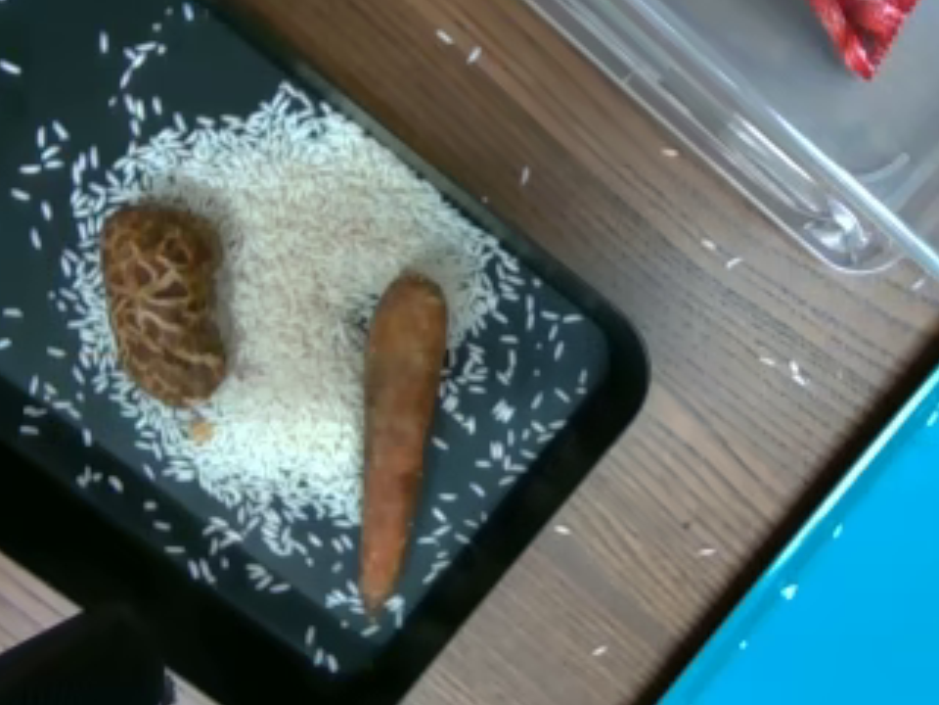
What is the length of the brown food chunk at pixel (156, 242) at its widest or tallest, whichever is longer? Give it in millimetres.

64

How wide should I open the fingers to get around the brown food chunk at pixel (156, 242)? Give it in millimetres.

33

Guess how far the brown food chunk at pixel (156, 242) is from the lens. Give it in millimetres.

309

